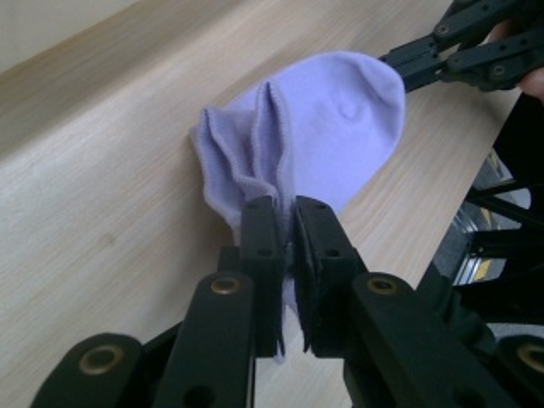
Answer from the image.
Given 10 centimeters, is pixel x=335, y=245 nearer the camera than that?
yes

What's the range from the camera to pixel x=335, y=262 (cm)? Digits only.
8

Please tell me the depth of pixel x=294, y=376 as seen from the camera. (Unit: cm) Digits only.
18

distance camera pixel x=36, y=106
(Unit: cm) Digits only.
14

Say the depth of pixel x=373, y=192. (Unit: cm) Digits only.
23

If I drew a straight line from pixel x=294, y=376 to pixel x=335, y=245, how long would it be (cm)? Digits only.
12

